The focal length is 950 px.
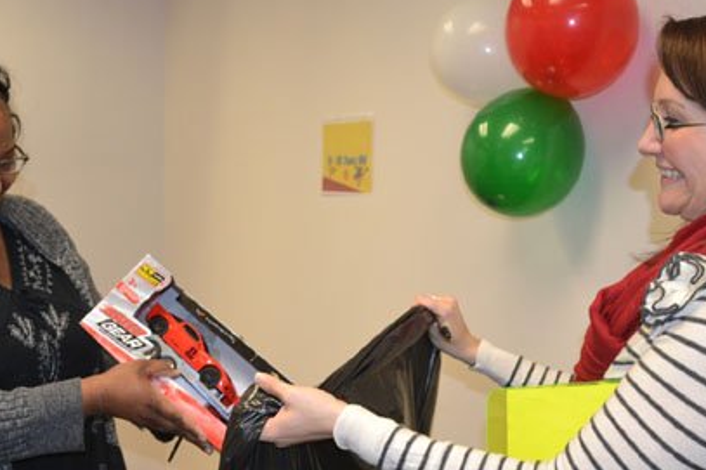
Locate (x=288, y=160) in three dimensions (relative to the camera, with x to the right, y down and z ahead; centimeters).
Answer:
(-22, -25, 320)

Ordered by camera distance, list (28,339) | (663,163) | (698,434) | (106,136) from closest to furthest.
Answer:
(698,434) → (663,163) → (28,339) → (106,136)

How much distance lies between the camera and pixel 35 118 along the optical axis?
12.4 feet

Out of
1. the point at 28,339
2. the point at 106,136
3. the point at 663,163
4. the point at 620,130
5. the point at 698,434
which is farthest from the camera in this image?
the point at 106,136

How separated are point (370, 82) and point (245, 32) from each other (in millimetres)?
816

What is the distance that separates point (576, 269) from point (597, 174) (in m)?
0.23

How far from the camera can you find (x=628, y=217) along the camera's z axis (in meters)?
2.12

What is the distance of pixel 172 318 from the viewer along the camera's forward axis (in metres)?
1.50

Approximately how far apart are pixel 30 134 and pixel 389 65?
1.73 metres

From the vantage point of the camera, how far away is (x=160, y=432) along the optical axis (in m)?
1.54

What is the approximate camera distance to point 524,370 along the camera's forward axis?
5.37 feet

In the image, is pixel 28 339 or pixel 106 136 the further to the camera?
pixel 106 136

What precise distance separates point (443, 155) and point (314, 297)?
0.75 meters

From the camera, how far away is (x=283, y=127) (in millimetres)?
3226

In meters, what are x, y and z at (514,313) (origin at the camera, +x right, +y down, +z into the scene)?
(0.40, 0.20, 2.37)

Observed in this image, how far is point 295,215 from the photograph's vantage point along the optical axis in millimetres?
3168

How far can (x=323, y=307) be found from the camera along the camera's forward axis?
9.96 feet

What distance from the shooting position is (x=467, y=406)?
99.1 inches

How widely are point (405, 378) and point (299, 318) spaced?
1.65 m

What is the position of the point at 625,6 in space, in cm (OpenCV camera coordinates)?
(53, -45, 191)

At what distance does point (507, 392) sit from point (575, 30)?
0.87 meters

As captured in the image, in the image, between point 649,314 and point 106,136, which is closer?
point 649,314
